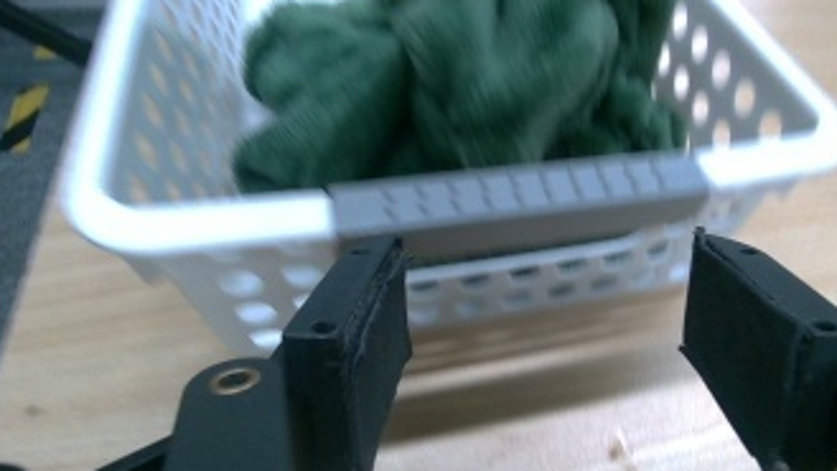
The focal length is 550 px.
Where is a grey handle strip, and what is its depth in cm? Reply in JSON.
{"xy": [520, 192], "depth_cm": 11.4}
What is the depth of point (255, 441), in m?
0.055
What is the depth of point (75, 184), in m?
0.104
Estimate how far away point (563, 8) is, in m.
0.131
